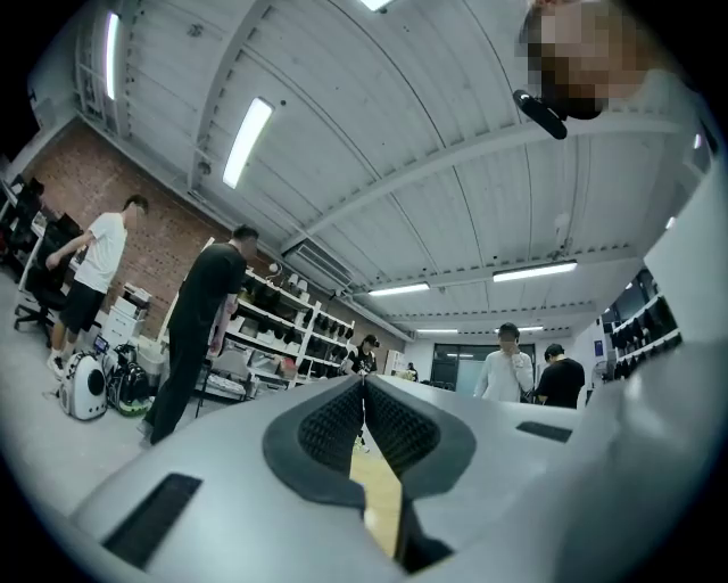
Compute the depth of the spot at pixel (x=278, y=335) in camera coordinates.
[A] 4.2m
[B] 2.5m
[C] 7.0m

B

Checking: how far is the spot at pixel (x=320, y=212) from the spot at pixel (x=320, y=436)?
[A] 6.0m
[B] 13.0m
[C] 2.7m
[D] 1.3m

C

Tell me the distance from the camera to the spot at pixel (x=320, y=212).
[A] 1.3m
[B] 2.4m
[C] 4.3m

B

Tell me the distance from the viewpoint to the spot at pixel (x=338, y=145).
[A] 2.5m
[B] 1.5m

B

